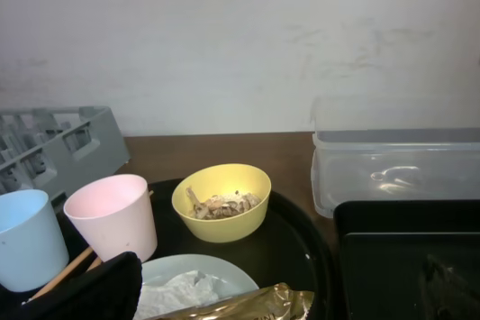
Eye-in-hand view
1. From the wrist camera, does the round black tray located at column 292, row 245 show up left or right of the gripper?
With the gripper as reference, the round black tray located at column 292, row 245 sits to the right.
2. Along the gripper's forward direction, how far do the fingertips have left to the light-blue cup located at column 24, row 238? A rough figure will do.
Projected onto the approach axis, the distance from the fingertips to the light-blue cup located at column 24, row 238 comes to 14 cm.
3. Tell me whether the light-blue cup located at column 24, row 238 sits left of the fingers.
Yes.
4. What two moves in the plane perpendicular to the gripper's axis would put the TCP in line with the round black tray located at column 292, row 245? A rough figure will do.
The in-plane displacement from the gripper axis to the round black tray located at column 292, row 245 amounts to 1 cm right and 15 cm down.
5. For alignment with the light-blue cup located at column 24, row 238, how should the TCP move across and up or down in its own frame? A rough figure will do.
The alignment correction needed for the light-blue cup located at column 24, row 238 in the gripper frame is 24 cm left and 11 cm down.
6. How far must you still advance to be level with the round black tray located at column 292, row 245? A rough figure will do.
The forward distance from the fingertips along the approach axis to the round black tray located at column 292, row 245 is 19 cm.
